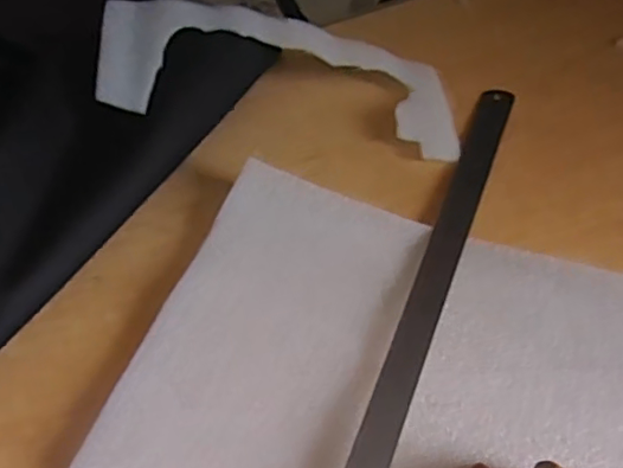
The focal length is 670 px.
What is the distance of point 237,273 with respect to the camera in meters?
0.50

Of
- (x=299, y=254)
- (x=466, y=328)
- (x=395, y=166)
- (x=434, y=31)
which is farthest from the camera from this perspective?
(x=434, y=31)

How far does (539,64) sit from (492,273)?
0.816 feet

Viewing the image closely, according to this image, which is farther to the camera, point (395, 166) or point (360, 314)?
point (395, 166)

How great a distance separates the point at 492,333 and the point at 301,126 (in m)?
0.25

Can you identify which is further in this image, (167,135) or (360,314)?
(167,135)

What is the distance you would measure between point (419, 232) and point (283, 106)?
17.4cm

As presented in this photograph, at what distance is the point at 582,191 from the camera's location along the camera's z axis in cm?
55.7

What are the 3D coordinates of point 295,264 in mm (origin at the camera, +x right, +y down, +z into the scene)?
(-13, 25, 506)

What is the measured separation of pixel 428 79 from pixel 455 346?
26.3 centimetres

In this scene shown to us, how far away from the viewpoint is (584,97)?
2.035ft

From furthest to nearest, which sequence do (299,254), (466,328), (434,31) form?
1. (434,31)
2. (299,254)
3. (466,328)

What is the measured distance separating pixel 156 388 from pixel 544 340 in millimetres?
268

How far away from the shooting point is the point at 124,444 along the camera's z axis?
1.342ft

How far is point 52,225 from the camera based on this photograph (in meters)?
0.49

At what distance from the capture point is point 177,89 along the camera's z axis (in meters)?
0.57

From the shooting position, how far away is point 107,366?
1.549ft

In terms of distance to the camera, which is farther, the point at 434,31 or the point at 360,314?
the point at 434,31

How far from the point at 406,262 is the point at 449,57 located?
0.26 m

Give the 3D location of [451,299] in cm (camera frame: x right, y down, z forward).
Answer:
(10.0, 4.8, 47.7)

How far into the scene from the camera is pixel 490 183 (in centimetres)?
55.8

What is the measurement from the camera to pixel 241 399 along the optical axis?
439 millimetres

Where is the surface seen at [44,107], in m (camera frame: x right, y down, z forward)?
(-0.218, -0.100, 0.556)
